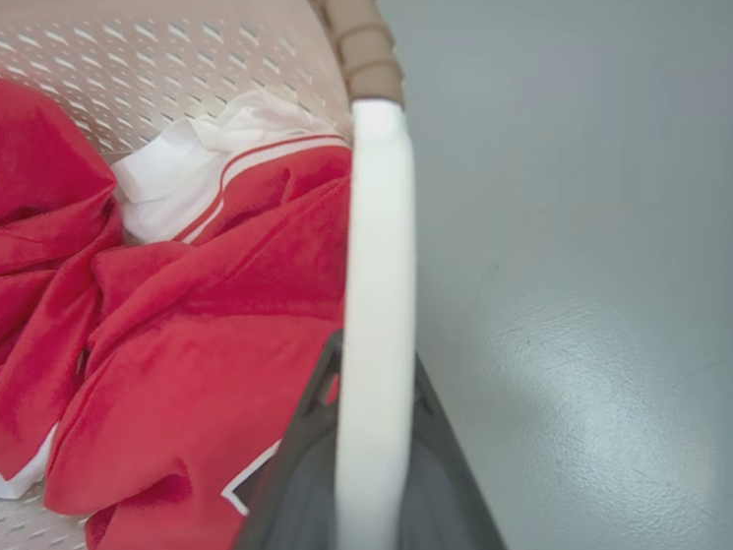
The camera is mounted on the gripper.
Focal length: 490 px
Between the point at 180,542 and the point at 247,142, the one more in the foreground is the point at 180,542.
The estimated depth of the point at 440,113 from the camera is 9.4in.
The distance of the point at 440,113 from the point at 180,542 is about 8.5in.
